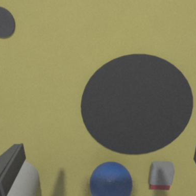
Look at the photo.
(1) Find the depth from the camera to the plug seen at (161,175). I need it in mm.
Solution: around 223 mm
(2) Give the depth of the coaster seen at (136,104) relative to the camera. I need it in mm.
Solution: around 199 mm
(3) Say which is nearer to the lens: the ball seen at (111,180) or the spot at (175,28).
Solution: the spot at (175,28)
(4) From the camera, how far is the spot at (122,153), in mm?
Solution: around 228 mm
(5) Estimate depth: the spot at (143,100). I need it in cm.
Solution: around 19.6 cm
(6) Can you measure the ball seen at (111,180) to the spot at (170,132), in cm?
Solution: around 7.2 cm
